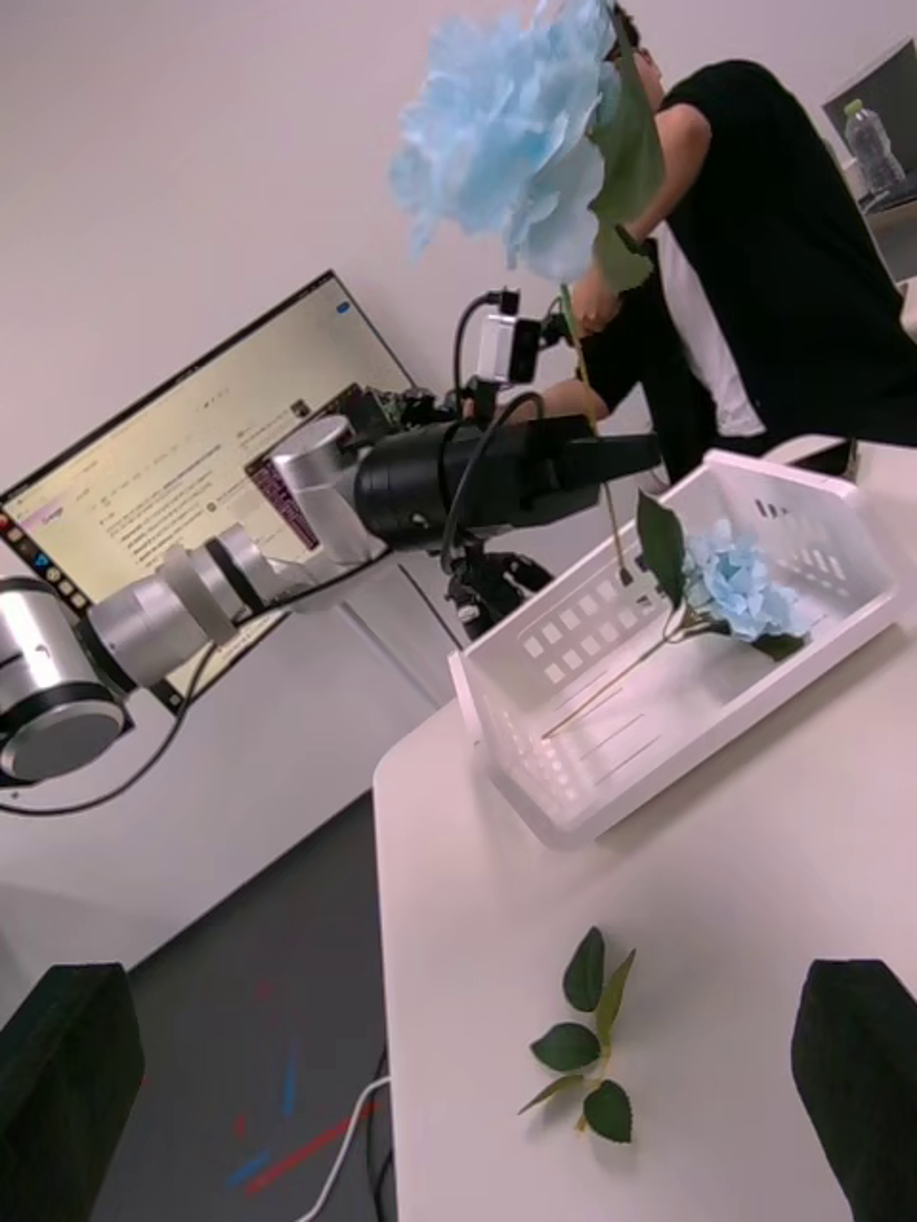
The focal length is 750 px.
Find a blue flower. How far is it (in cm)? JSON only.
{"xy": [717, 575], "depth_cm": 62.7}
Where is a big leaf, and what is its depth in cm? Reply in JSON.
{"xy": [564, 1045], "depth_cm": 49.4}
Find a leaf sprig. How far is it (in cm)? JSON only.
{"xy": [606, 1110], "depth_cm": 43.6}
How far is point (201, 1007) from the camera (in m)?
2.360
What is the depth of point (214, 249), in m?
2.146
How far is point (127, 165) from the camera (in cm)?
204.3
